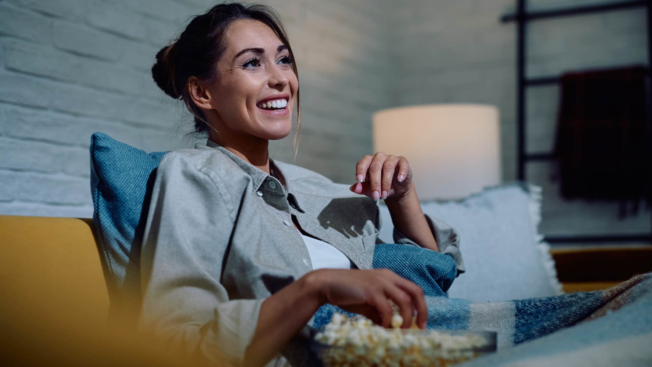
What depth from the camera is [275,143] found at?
7.41 ft

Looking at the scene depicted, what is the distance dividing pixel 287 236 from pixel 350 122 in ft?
6.85

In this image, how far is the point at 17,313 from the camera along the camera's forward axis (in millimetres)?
711

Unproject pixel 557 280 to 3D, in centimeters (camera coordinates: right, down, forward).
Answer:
(67, 28, 171)

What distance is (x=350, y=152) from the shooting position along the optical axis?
301 centimetres

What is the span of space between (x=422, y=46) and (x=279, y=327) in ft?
9.64

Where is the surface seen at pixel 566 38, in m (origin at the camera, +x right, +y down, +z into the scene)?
(1.25, -0.75, 3.06)

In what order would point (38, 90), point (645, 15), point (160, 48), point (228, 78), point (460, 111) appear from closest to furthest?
1. point (228, 78)
2. point (38, 90)
3. point (160, 48)
4. point (460, 111)
5. point (645, 15)

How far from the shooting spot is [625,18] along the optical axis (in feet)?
9.66

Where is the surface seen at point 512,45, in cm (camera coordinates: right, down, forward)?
(101, -74, 319)

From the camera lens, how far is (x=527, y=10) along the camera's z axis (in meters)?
3.14

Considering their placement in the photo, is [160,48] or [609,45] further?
[609,45]

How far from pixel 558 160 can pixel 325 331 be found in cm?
267

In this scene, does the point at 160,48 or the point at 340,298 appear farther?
the point at 160,48

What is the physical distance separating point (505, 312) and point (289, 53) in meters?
0.69

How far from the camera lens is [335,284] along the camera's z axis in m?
0.69

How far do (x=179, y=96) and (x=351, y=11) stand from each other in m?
1.99

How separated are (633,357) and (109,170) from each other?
2.40ft

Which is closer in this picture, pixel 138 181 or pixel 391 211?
pixel 138 181

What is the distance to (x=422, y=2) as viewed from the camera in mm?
3400

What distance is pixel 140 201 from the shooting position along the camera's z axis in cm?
91

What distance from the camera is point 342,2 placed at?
2980 millimetres

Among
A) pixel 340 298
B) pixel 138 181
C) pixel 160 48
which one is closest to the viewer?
pixel 340 298
